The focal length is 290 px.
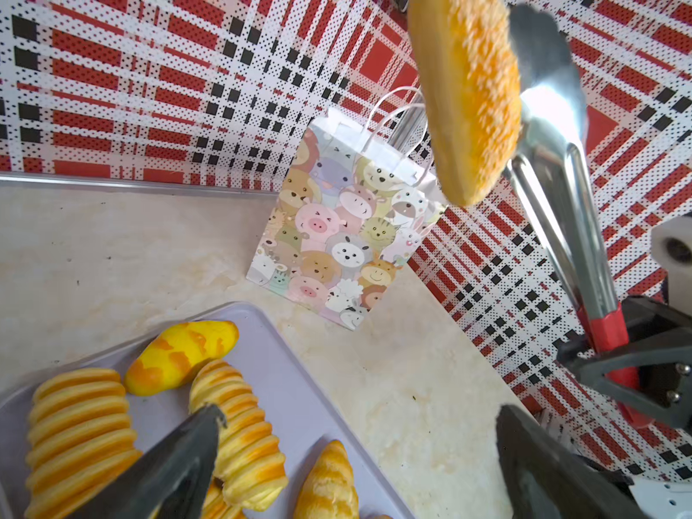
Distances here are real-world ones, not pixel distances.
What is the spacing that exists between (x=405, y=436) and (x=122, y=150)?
2.088ft

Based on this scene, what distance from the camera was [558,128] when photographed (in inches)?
5.85

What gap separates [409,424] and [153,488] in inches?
18.17

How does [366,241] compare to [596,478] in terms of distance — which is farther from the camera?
[366,241]

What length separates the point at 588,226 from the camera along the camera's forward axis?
0.557 feet

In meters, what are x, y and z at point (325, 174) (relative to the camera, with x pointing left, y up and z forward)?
(0.025, 0.100, 0.366)

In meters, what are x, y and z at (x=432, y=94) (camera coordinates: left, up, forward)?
(-0.046, 0.080, 0.149)

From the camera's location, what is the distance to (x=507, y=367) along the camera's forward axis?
29.05 inches

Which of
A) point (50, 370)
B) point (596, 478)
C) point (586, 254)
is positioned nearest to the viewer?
point (596, 478)

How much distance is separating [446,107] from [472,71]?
18 millimetres

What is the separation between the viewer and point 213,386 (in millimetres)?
309

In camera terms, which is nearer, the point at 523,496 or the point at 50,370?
the point at 523,496

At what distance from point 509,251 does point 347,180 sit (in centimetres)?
53.3

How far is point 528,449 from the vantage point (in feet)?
0.249

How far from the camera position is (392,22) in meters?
0.596

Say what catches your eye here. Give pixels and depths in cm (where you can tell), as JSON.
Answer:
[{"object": "speckled golden ring bread", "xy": [466, 98]}, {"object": "matt lavender-grey tray", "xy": [296, 395], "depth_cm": 39.8}]

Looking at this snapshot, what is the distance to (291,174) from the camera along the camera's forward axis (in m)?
0.373

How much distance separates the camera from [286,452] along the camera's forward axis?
0.347 meters
